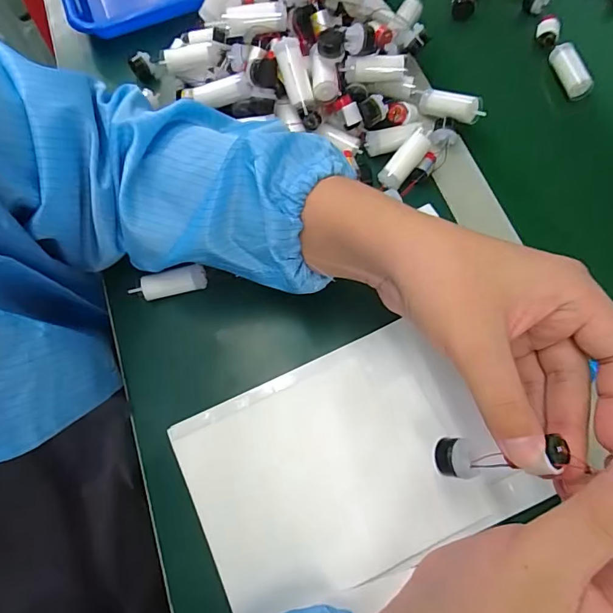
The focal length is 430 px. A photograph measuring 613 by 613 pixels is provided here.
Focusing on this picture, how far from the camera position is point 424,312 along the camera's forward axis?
216 mm

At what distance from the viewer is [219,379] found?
328mm

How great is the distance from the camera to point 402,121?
0.384 m

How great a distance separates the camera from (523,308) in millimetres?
204

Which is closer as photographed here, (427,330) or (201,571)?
(427,330)

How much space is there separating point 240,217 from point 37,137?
0.117m

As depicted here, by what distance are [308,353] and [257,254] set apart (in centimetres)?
9.0

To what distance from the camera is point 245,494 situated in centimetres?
30.4

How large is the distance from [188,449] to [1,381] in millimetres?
137

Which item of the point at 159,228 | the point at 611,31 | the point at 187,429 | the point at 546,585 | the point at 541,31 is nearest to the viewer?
the point at 546,585

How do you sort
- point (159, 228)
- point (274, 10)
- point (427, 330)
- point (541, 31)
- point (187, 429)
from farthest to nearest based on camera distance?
point (541, 31), point (274, 10), point (187, 429), point (159, 228), point (427, 330)

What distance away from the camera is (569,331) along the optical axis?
8.09 inches

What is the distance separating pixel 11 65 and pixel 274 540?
1.068 feet

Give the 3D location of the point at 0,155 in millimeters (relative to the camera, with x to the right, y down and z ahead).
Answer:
(-158, -78, 224)

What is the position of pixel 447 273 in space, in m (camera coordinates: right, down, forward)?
(0.068, -0.016, 0.209)

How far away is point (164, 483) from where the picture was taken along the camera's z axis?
31.7 cm

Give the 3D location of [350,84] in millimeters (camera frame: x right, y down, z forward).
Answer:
(38, -194, 379)

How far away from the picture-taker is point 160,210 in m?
0.280

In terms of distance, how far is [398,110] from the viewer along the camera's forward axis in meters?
0.381

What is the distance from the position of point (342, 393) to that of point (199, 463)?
0.374ft

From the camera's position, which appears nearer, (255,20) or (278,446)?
(278,446)

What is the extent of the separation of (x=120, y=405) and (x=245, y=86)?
0.275 meters
